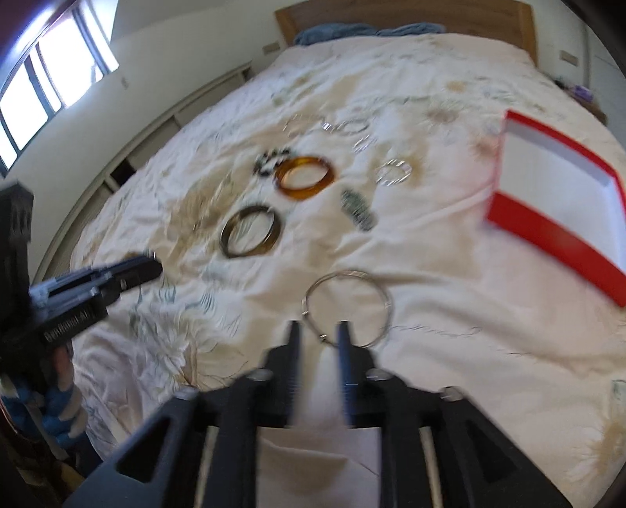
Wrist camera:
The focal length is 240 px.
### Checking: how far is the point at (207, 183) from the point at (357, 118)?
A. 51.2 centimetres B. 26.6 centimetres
B

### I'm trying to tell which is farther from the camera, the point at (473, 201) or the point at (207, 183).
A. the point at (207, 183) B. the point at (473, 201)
A

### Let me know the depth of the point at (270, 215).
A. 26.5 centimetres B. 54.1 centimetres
A

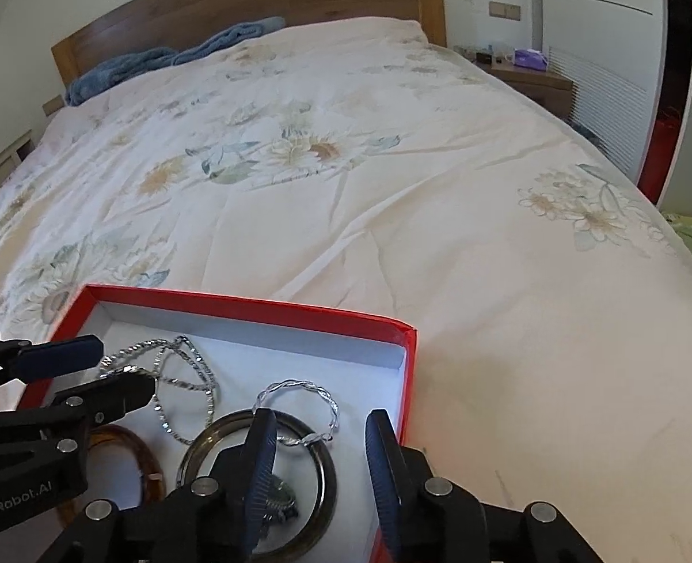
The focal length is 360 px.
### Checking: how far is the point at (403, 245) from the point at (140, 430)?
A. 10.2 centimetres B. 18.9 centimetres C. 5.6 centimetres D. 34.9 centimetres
B

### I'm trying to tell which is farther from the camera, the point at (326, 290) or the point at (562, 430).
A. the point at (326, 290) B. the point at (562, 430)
A

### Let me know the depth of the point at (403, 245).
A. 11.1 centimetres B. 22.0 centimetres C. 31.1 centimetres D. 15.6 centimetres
B

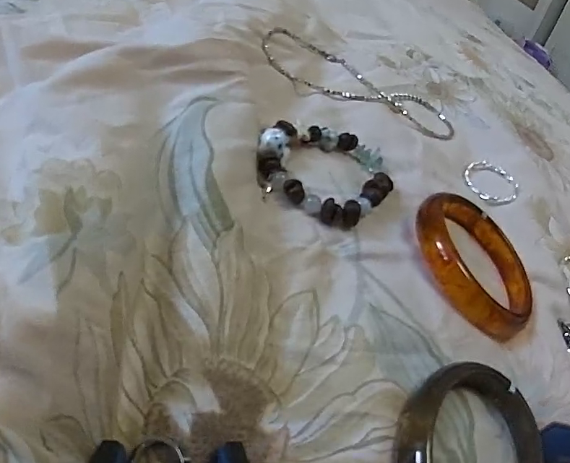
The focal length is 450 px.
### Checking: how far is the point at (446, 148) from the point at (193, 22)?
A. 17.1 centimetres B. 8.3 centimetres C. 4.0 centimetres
A

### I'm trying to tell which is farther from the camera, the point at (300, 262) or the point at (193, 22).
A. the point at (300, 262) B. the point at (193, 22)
B

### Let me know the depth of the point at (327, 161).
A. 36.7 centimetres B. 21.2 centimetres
B

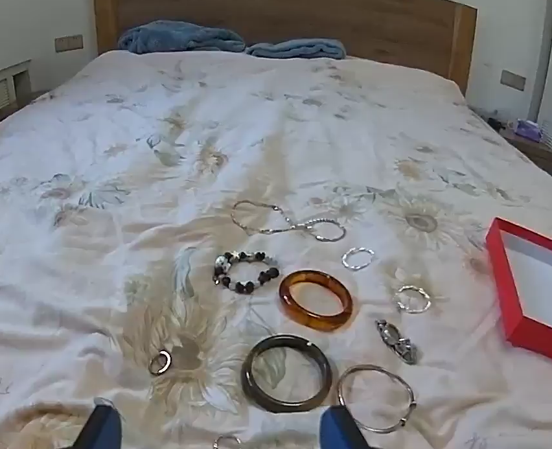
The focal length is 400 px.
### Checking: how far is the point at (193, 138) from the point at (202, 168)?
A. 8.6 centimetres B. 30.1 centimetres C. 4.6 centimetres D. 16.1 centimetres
D

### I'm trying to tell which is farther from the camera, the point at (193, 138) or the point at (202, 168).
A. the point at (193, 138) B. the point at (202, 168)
A

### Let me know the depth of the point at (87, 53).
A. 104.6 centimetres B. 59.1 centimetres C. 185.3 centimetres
C

